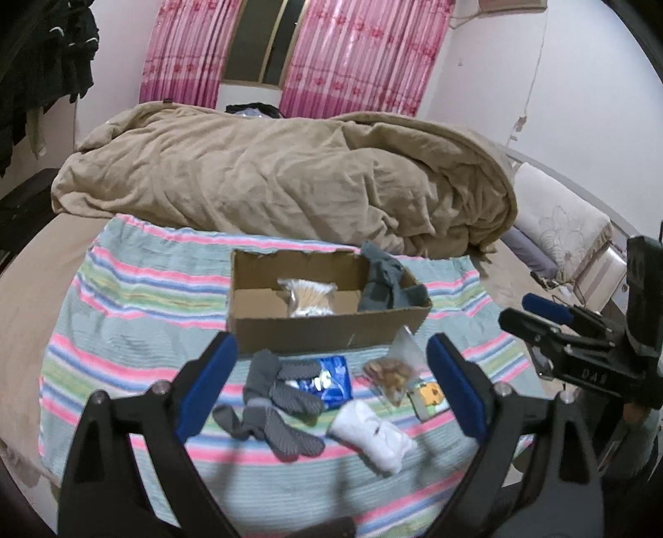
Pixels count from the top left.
### How far do you reckon the cardboard box @ [327, 331] is from the striped blanket @ [137, 306] (centimetres)?
27.4

### If I drew a straight line from the small card pack @ [431, 395] to the spot at [153, 172], how long would it be (centimetres)?
61.4

### The blue packet @ [331, 379] from the white sock @ [375, 434], distance (centimetres)?
7.9

### i need the depth for the striped blanket @ [137, 306]
[centimetres]
28.7

